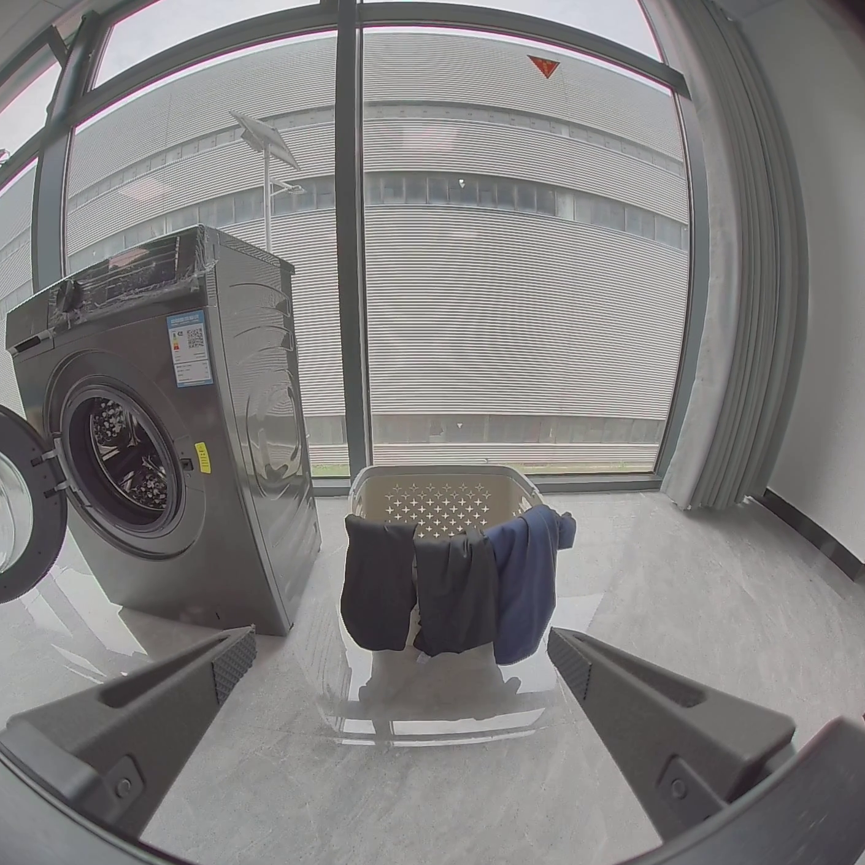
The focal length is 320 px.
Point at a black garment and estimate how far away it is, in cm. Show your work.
Location: (378, 600)
Edge pixels: (344, 581), (414, 585)
Apparent size = √((414 − 344)² + (585 − 581)²) = 70 px
Physical size ≈ 12.3 cm
Depth = focal length × physical size / apparent size = 320 × 12.3 / 70 = 56.2 cm
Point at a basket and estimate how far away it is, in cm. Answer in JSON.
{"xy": [443, 499], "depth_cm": 77.8}
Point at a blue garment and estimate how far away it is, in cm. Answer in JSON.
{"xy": [525, 545], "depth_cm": 50.2}
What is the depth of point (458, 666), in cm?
62.7
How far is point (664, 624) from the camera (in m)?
0.641
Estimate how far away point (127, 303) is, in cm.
36.8
